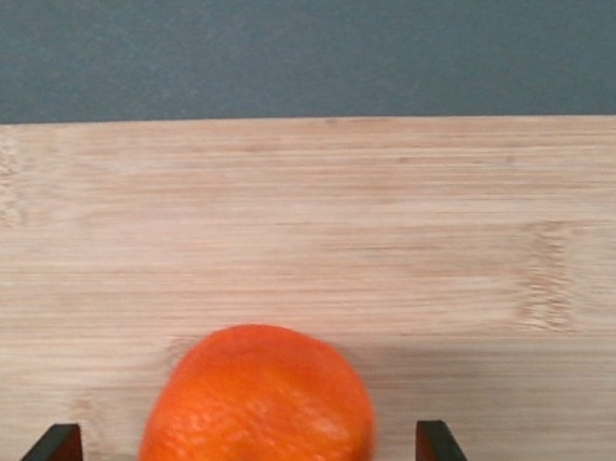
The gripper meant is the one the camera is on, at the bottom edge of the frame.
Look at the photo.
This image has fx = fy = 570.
Input: What 3D move, in the hand's own frame, puts the fingertips on the orange?
Output: 0.3 cm right; 1.4 cm up; 2.1 cm back.
Input: Relative to the gripper's current aim, how far over and up or down is the board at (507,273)?
Output: 8.4 cm right; 5.0 cm up.
Input: Robot, how far forward along the approach axis is the board from your fingertips?
Output: 3.1 cm.
